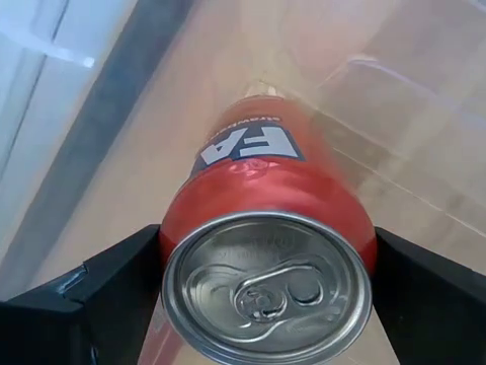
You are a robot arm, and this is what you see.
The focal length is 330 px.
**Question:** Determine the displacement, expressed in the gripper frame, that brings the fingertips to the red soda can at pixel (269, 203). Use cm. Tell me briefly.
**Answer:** 0.2 cm right, 2.4 cm up and 2.3 cm back, relative to the hand.

